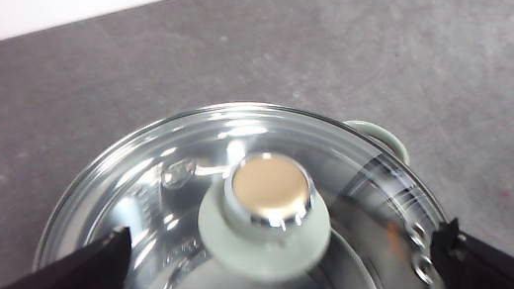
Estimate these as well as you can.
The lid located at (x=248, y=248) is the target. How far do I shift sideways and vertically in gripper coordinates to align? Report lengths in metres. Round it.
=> Go 0.02 m to the left and 0.06 m down.
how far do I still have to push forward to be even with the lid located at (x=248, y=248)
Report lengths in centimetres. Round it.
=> 8 cm more.
